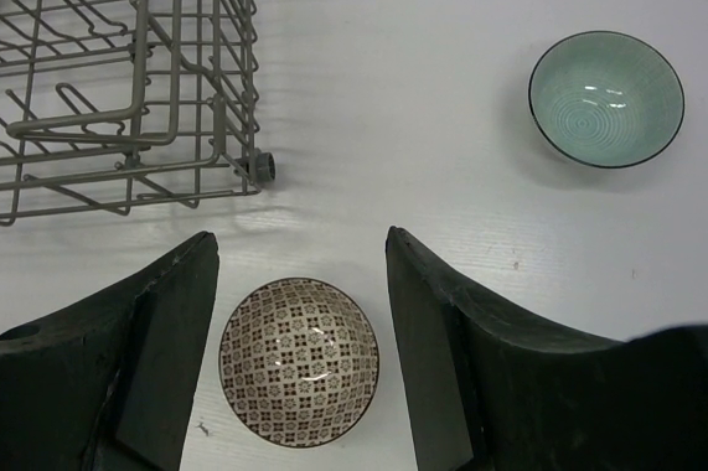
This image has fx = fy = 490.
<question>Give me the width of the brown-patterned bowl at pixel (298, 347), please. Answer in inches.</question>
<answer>5 in</answer>
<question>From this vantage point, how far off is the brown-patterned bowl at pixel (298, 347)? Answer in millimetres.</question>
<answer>400 mm</answer>
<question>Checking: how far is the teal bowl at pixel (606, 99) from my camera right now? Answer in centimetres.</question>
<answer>40 cm</answer>
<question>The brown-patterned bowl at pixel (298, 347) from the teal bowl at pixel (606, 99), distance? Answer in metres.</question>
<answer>0.33 m</answer>
